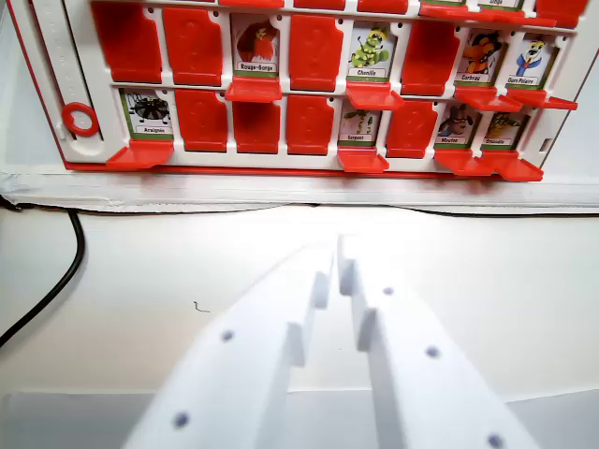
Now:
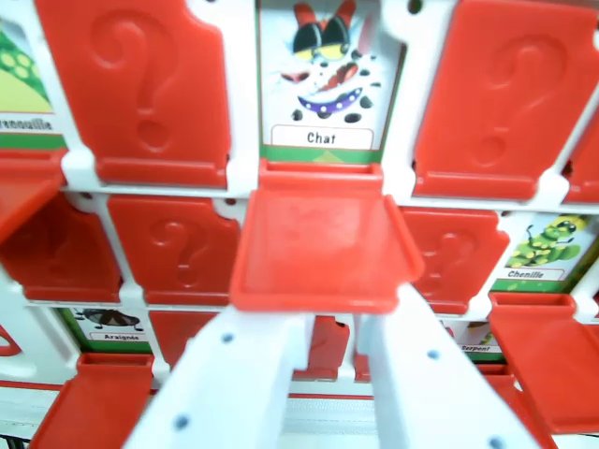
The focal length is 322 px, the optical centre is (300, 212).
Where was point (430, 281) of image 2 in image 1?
[314, 63]
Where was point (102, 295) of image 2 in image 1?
[152, 75]
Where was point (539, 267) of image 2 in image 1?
[371, 67]
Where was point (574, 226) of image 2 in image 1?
[380, 37]
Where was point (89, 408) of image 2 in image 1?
[140, 154]
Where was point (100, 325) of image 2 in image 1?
[143, 119]
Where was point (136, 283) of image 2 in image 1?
[170, 67]
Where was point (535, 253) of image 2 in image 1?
[367, 56]
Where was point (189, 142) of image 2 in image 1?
out of view
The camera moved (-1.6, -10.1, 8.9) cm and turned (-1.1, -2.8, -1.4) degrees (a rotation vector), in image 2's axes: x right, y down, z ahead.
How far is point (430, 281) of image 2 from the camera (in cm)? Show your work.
Same point in image 1: (314, 63)
Lens distortion: small
With the camera's turn undone = (314, 63) rotated by (1.1, 2.8, 1.4) degrees = (334, 55)
Disparity in y = 55 − 281 = -226 px
Pixels from centre = 55 − 212 = -157 px
Depth = (focal length × move down − pixels from centre × move ahead) ÷ disparity = (322 × (-10.1) − (-157) × 8.9) ÷ (-226) = (-3252.2 − (-1397.3)) ÷ (-226) = -1854.9 ÷ (-226) = 8.2 cm
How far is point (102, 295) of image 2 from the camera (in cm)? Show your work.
Same point in image 1: (152, 75)
Lens distortion: small
With the camera's turn undone = (152, 75) rotated by (1.1, 2.8, 1.4) degrees = (173, 67)
Disparity in y = 67 − 295 = -228 px
Pixels from centre = 67 − 212 = -145 px
Depth = (focal length × move down − pixels from centre × move ahead) ÷ disparity = (322 × (-10.1) − (-145) × 8.9) ÷ (-228) = (-3252.2 − (-1290.5)) ÷ (-228) = -1961.7 ÷ (-228) = 8.6 cm
